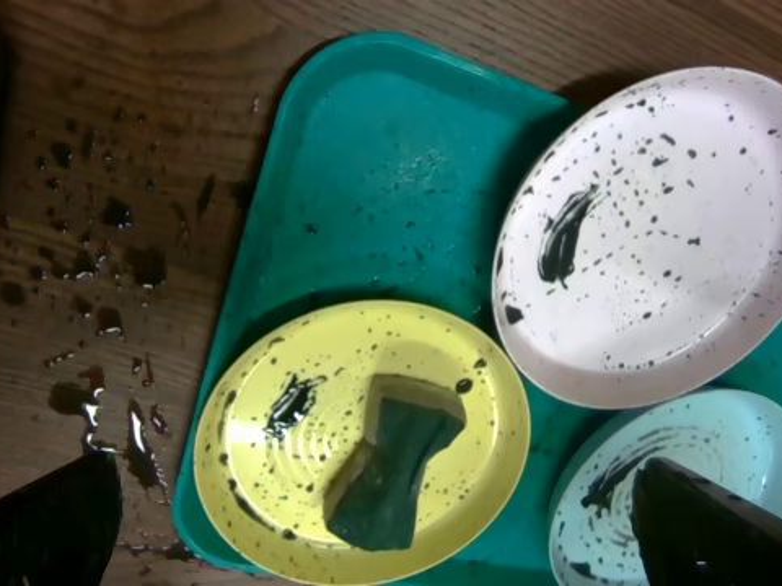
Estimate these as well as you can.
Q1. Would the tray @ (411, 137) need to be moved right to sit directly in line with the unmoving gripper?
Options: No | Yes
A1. No

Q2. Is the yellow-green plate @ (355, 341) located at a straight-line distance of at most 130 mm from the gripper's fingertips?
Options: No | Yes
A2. No

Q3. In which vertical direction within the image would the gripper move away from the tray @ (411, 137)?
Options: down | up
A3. down

